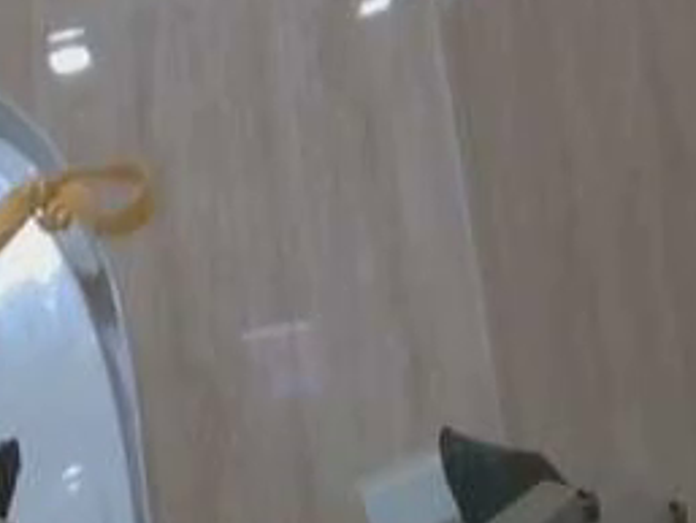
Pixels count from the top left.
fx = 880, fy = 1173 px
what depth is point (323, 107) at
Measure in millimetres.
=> ~915 millimetres
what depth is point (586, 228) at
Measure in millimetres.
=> ~571 millimetres
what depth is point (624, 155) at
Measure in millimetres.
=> ~496 millimetres
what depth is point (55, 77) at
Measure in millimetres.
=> ~889 millimetres
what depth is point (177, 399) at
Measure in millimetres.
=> ~869 millimetres
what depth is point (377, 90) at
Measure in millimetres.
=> ~919 millimetres
